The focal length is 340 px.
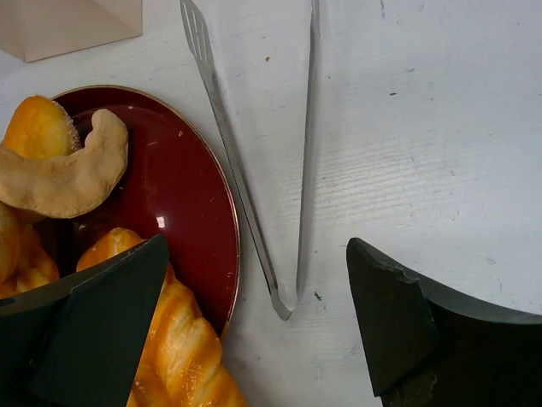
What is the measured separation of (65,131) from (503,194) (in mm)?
357

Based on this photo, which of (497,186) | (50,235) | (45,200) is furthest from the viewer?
(50,235)

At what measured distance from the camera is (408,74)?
0.833 feet

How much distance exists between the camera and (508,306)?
226 mm

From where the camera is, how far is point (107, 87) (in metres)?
0.301

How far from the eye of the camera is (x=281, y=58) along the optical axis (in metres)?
0.283

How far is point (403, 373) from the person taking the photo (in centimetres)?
8.8

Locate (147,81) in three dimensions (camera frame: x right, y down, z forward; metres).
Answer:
(-0.118, -0.117, 0.320)

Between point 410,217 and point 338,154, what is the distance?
2.87 inches

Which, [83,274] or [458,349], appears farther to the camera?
[83,274]

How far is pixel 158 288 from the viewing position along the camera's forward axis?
0.141 meters

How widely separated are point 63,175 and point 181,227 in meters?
0.104

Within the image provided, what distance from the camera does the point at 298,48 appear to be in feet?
0.918

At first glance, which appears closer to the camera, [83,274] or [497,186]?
[83,274]

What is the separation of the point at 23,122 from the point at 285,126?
22.8 cm

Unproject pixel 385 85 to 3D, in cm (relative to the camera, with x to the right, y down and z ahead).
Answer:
(8.9, -9.1, 25.8)

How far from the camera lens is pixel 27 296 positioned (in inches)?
3.27

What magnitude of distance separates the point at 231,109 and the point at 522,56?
22.0cm

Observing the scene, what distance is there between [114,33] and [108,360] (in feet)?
1.051

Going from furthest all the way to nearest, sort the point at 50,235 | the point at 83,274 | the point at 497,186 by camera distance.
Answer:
the point at 50,235, the point at 497,186, the point at 83,274

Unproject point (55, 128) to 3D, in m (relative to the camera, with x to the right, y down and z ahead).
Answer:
(-0.190, -0.066, 0.293)

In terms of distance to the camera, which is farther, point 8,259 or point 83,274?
point 8,259

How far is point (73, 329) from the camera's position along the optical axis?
80mm
